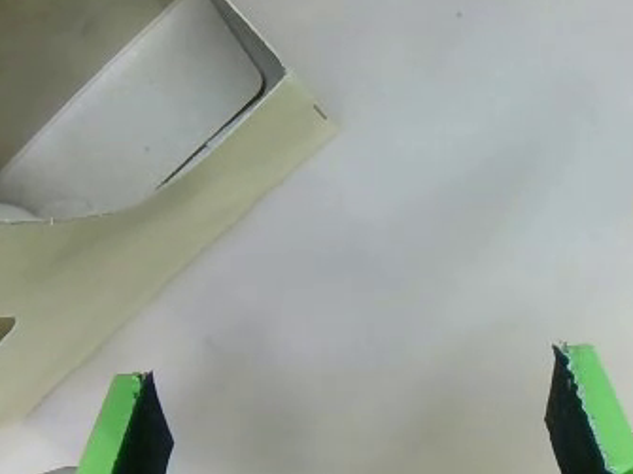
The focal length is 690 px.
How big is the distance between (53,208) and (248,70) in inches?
3.84

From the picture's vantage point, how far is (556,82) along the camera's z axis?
9.18 inches

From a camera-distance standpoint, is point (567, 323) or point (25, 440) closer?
point (567, 323)

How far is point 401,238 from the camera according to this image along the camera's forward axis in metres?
0.242

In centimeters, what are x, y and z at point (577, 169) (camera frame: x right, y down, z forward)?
(9.3, -2.4, 23.2)

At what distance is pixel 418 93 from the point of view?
9.52 inches

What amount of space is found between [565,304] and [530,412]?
0.134 ft

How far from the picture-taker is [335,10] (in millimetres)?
248

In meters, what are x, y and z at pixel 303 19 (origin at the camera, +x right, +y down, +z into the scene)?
(-0.005, -0.082, 0.250)

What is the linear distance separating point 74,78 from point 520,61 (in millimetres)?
171

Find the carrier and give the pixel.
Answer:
[99,225]

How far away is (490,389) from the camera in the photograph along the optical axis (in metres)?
0.236

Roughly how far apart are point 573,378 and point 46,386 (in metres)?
0.207

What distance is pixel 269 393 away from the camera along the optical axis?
0.250 m

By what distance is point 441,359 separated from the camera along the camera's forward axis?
23.9 cm

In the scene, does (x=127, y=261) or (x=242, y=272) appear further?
(x=242, y=272)

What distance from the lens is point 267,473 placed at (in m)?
0.250

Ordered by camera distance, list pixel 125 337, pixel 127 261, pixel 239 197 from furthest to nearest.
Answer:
pixel 125 337
pixel 239 197
pixel 127 261
